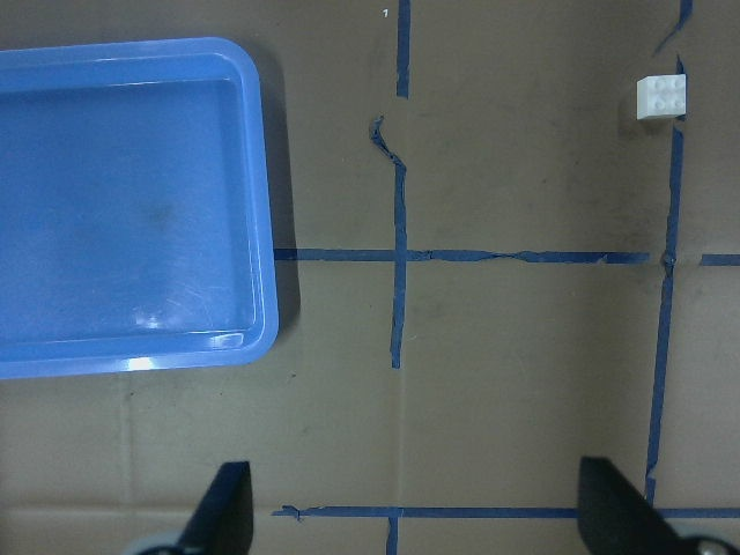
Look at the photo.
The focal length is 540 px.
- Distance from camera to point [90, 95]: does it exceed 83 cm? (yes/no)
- No.
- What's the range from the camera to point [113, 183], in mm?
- 463 mm.
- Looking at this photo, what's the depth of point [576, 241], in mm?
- 470 mm.
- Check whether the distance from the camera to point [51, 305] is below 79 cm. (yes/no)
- Yes.
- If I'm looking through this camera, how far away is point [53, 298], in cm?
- 47.5 cm.
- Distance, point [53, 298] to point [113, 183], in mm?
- 117 mm.
